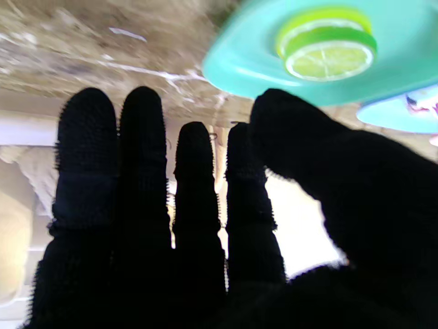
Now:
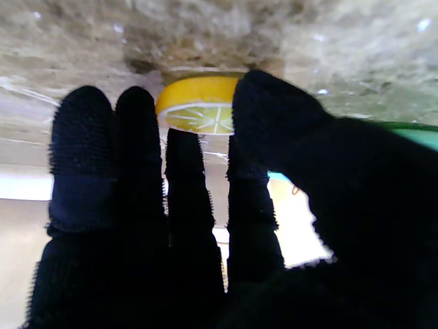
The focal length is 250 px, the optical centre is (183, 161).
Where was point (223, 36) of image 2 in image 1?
out of view
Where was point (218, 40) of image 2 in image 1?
out of view
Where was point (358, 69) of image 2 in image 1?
out of view
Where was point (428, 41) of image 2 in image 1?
out of view
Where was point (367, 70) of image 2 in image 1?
out of view
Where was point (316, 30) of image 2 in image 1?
out of view
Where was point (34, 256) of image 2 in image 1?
out of view
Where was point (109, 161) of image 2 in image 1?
on the gripper
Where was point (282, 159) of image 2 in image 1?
on the gripper
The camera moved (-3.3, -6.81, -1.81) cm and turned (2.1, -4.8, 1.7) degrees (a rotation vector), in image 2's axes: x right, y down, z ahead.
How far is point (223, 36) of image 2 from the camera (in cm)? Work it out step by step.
In image 1: out of view, so can't triangulate
Estimated depth ≈ 6.7 cm
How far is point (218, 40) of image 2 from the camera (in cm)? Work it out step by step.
In image 1: out of view, so can't triangulate
Estimated depth ≈ 6.9 cm
